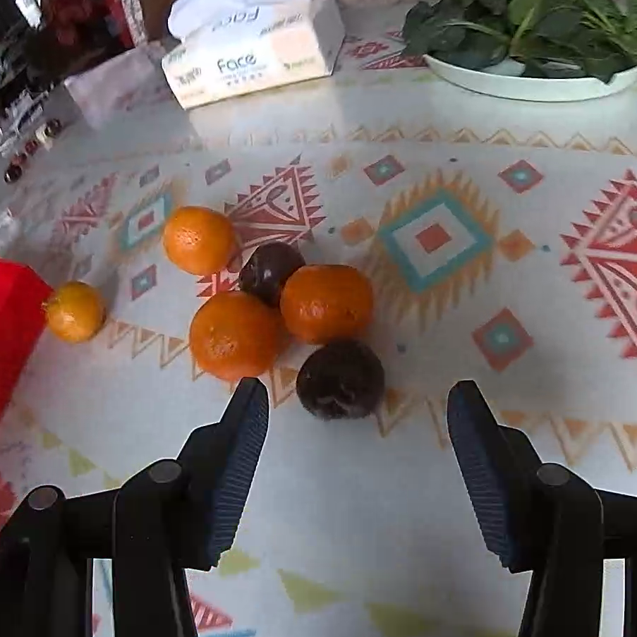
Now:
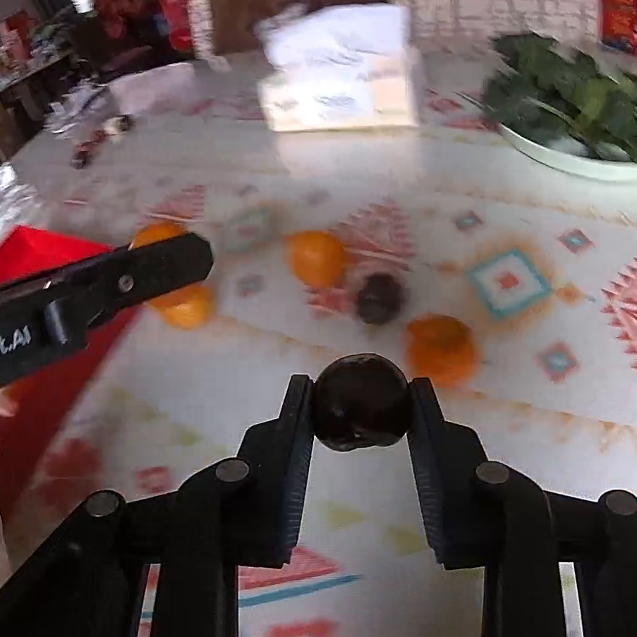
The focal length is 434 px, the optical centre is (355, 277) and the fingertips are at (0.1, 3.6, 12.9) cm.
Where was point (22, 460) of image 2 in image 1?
out of view
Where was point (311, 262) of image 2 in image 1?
[183, 243]
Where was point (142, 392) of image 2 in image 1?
[44, 417]
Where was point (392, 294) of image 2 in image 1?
[288, 271]
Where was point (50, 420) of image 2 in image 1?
out of view
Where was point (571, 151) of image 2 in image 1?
[509, 73]
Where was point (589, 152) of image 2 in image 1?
[532, 72]
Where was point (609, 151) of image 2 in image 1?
[557, 67]
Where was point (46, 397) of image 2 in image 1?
out of view
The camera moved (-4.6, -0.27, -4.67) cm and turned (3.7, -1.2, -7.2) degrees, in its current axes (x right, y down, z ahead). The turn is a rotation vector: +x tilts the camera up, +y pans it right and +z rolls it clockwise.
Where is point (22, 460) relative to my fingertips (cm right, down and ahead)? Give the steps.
In image 1: out of view, so can't triangulate
Estimated depth ≈ 18.6 cm
Right of the camera ≈ -20.0 cm
Down from the camera ≈ 11.1 cm
From the fingertips = (right, down, depth) - fingertips = (-20.0, 11.1, 18.6) - (0.1, 3.6, 12.9) = (-20.1, 7.5, 5.7) cm
Between the fingers? no
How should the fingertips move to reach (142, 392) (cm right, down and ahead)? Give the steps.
In image 1: (44, 417)
Lens distortion: too large to triangulate
Estimated depth ≈ 22.4 cm
Right of the camera ≈ -12.4 cm
Down from the camera ≈ 6.7 cm
From the fingertips = (right, down, depth) - fingertips = (-12.4, 6.7, 22.4) - (0.1, 3.6, 12.9) = (-12.5, 3.1, 9.5) cm
Between the fingers? no
